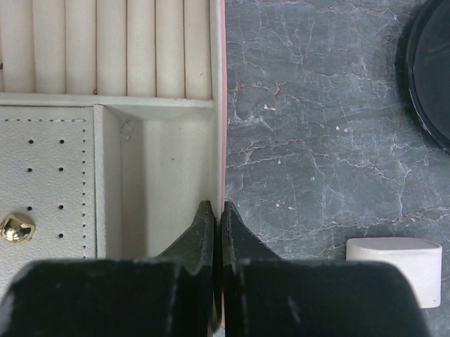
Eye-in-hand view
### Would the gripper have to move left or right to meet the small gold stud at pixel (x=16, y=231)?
Left.

